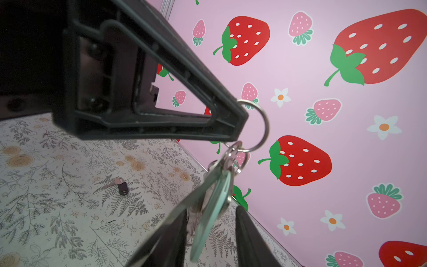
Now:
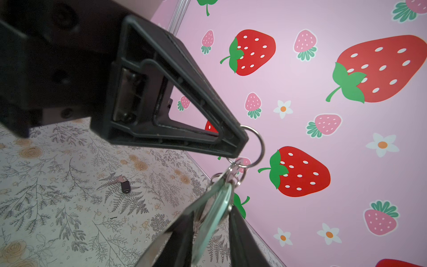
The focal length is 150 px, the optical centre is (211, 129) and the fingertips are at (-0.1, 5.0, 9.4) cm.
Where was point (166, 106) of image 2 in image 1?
[148, 93]
